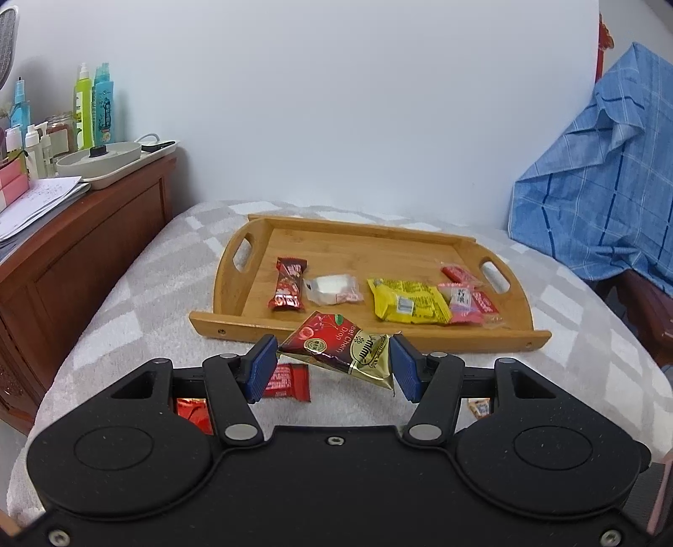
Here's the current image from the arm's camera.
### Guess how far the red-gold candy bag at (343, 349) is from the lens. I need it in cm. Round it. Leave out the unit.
15

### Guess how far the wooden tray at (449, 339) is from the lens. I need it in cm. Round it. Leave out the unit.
29

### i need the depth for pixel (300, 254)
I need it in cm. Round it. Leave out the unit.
43

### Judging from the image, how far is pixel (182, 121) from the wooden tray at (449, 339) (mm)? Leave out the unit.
673

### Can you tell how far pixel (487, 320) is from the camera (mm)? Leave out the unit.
327

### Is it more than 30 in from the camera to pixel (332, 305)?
no

